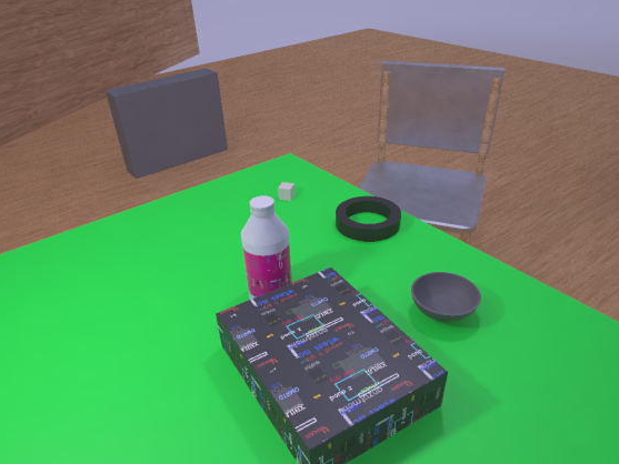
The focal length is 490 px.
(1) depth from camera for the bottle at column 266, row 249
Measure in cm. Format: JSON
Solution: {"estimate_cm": 60.7}
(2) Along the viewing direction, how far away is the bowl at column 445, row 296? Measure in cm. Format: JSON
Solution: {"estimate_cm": 66.3}
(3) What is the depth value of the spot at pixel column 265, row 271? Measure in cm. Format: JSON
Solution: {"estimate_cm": 62.5}
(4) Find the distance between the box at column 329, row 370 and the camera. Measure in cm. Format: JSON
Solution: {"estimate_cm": 49.4}
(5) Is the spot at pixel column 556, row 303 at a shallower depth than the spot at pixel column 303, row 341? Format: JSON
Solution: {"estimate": false}
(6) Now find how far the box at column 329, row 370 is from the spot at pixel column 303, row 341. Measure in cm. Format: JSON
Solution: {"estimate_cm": 4.9}
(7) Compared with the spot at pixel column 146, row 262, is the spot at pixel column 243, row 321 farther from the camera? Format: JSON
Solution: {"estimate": false}
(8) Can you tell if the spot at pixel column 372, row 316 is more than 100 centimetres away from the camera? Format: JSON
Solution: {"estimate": false}
